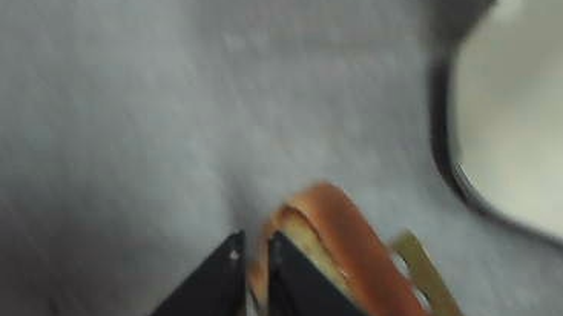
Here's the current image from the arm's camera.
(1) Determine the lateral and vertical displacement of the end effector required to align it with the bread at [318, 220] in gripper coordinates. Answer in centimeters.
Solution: Go 2.1 centimeters right and 4.5 centimeters down.
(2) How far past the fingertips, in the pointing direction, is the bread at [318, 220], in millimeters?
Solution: 95 millimeters from the fingertips.
